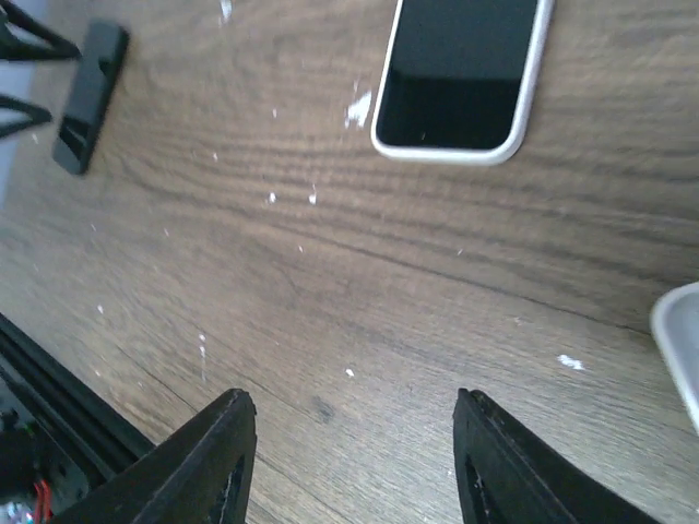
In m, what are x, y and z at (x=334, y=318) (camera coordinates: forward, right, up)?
(0.237, -0.007, -0.031)

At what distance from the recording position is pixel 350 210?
239 millimetres

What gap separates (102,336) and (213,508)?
0.341 m

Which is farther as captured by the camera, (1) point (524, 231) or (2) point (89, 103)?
(2) point (89, 103)

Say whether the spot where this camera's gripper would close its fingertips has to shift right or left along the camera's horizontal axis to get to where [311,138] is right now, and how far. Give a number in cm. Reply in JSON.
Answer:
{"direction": "left", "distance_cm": 2.3}

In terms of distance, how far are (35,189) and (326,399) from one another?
1.447 ft

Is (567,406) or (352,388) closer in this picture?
(567,406)

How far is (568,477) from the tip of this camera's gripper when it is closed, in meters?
0.047

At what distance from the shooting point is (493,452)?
0.242 feet

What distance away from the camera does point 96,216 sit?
1.287 feet

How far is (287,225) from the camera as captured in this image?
0.263m

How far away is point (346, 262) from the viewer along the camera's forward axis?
23.7 centimetres

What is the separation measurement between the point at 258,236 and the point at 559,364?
0.187 metres

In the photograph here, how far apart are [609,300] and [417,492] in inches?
4.83

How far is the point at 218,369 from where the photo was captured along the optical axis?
28.3 centimetres

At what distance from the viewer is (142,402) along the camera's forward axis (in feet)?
1.065

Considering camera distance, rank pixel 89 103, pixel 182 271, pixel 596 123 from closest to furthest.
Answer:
pixel 596 123 < pixel 182 271 < pixel 89 103

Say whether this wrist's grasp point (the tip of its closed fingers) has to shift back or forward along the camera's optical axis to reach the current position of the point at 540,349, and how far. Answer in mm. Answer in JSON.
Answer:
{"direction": "forward", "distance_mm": 84}

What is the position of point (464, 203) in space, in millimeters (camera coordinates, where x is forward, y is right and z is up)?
(204, 56, 28)

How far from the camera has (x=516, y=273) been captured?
18.7cm

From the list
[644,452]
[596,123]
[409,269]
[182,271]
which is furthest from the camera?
[182,271]

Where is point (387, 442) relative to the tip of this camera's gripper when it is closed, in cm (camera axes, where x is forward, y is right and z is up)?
(11.7, 1.8, -5.6)

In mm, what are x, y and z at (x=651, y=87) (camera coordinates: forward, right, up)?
(167, 120, 69)

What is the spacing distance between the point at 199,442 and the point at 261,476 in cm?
21.3

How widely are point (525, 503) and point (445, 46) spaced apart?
20.1cm

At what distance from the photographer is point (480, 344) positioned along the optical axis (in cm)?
19.3

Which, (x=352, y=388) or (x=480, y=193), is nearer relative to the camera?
(x=480, y=193)
